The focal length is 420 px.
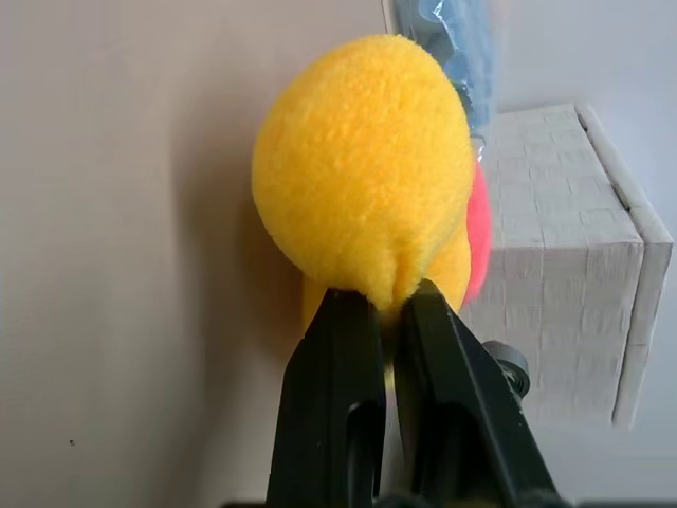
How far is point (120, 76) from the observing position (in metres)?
0.077

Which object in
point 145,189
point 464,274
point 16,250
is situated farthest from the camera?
point 464,274

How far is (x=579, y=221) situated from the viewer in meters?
0.341

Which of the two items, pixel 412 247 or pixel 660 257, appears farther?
pixel 660 257

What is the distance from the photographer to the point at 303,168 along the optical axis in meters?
0.072

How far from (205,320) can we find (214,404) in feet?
0.064

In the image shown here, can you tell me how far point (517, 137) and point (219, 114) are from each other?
467mm

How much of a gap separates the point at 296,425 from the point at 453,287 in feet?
0.200

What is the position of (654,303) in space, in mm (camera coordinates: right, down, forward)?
(255, 39, 334)

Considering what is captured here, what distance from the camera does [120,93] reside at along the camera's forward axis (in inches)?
3.03

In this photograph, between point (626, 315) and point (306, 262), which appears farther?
point (626, 315)

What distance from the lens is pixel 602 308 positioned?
349mm

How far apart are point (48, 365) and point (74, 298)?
11 millimetres

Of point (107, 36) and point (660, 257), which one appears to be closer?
point (107, 36)

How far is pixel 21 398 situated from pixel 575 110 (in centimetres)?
61.3

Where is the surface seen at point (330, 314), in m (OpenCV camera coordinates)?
(-0.001, 0.010, 0.072)

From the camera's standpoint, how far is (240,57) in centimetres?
10.9

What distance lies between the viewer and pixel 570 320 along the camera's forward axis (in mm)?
365

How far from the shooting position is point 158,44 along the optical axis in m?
0.085

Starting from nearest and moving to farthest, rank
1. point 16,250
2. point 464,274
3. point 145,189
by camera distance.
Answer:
point 16,250 < point 145,189 < point 464,274

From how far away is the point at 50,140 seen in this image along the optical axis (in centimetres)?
6.6

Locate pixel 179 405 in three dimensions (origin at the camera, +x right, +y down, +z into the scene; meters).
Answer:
(-0.033, 0.032, 0.087)
